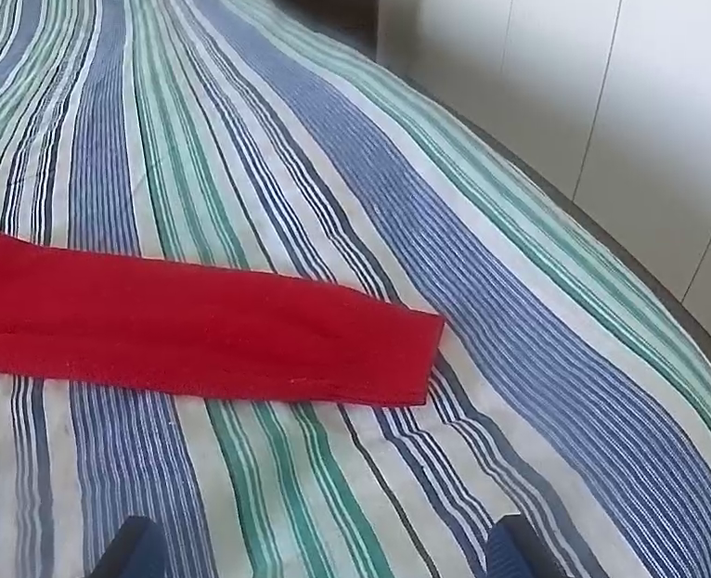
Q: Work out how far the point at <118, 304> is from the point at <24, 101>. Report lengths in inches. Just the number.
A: 20.0
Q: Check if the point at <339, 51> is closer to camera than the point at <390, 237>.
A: no
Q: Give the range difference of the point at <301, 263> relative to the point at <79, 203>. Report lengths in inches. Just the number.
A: -2.3
